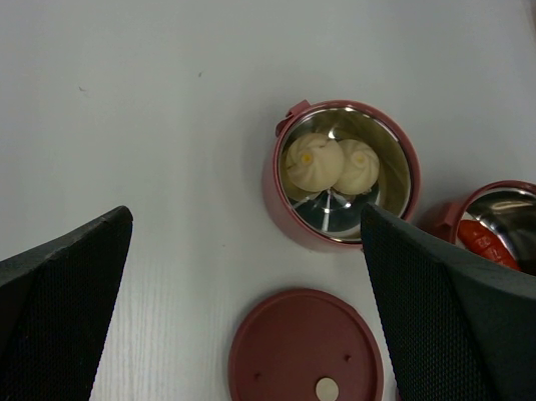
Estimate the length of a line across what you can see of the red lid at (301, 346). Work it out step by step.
Actual span ≈ 14.0 cm
Opposite edges: (232, 346), (377, 346)
Span in pixels = 377 - 232 = 145 px
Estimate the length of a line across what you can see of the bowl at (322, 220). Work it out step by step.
Actual span ≈ 14.2 cm
Opposite edges: (341, 100), (341, 247)
Span in pixels = 247 - 100 = 147 px
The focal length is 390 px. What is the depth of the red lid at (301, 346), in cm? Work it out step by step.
Depth = focal length · actual span / span in pixels = 390 · 14.0 / 145 = 37.7 cm
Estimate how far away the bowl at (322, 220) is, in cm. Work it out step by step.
Depth = focal length · actual span / span in pixels = 390 · 14.2 / 147 = 37.7 cm
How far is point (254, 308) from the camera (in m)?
0.372
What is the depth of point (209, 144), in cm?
42.5
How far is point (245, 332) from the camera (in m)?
0.367
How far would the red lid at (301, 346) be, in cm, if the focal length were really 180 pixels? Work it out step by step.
Depth = focal length · actual span / span in pixels = 180 · 14.0 / 145 = 17.4 cm
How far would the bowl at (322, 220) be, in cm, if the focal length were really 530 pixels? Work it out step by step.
Depth = focal length · actual span / span in pixels = 530 · 14.2 / 147 = 51.2 cm
